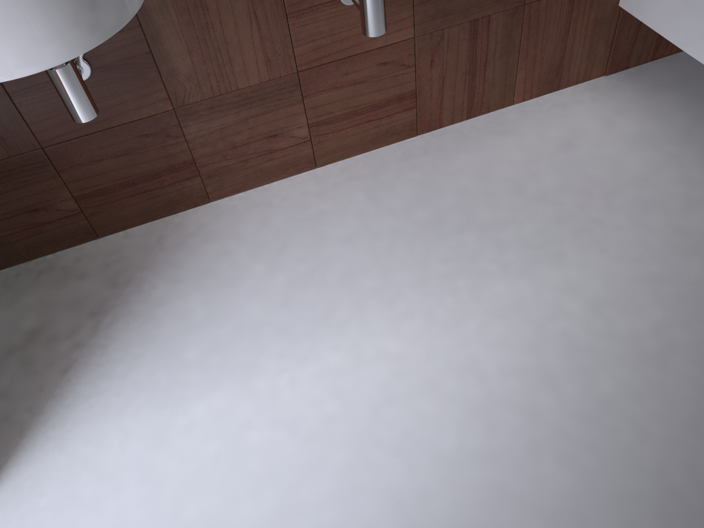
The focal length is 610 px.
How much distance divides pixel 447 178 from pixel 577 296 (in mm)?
495

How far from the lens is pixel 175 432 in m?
1.28

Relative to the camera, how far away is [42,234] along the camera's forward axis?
1.60 m

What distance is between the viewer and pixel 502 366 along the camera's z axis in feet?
4.24

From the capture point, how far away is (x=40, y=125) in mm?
1384

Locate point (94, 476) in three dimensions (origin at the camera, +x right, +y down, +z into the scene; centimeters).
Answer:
(-52, 43, 123)

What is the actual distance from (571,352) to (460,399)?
0.87 feet

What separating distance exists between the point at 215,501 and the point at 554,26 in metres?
1.48

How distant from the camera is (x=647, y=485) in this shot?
43.7 inches

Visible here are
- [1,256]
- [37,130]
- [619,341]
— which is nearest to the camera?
[619,341]

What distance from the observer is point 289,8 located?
139 centimetres

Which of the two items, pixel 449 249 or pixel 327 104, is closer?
pixel 449 249

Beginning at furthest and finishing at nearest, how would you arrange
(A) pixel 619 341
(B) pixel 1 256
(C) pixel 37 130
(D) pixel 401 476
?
(B) pixel 1 256 → (C) pixel 37 130 → (A) pixel 619 341 → (D) pixel 401 476

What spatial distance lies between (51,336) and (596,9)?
1677mm

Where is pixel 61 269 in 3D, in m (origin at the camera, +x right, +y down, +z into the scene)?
(-0.77, 0.01, 1.61)

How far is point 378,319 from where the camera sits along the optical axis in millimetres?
1404

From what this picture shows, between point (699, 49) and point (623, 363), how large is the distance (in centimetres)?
82

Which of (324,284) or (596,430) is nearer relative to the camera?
(596,430)

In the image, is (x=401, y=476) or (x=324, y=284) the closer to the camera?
(x=401, y=476)

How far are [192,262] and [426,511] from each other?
848 mm

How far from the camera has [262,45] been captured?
1435 millimetres

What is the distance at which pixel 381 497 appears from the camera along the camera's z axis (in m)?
1.15

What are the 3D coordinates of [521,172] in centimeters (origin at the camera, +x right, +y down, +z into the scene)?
(46, -25, 166)
